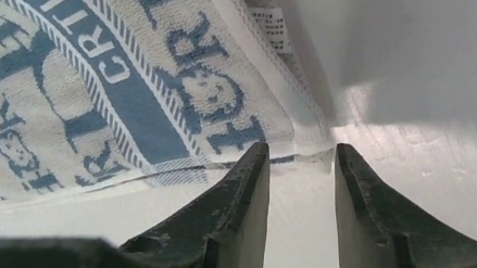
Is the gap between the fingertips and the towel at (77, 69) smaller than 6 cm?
No
